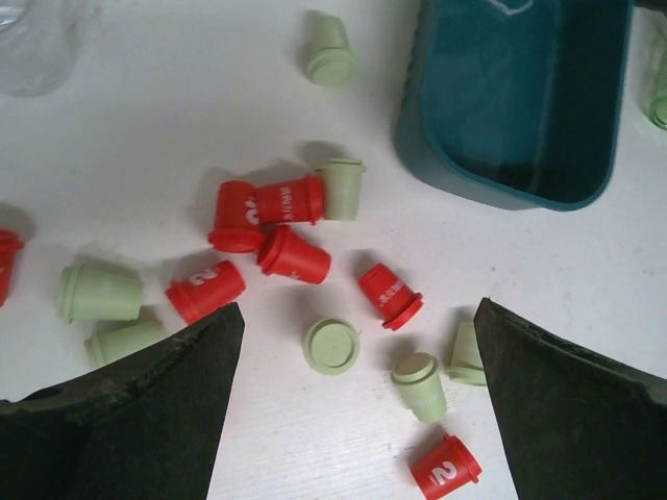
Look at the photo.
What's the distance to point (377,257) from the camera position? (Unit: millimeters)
310 millimeters, roughly.
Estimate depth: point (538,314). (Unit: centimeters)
Roughly 34.5 centimeters from the viewpoint.
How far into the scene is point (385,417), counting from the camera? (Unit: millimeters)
303 millimeters or so.
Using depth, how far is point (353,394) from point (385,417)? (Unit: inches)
Roughly 1.2 inches in a straight line.
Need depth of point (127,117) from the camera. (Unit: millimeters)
Its depth is about 270 millimeters.
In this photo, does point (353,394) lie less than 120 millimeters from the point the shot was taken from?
no
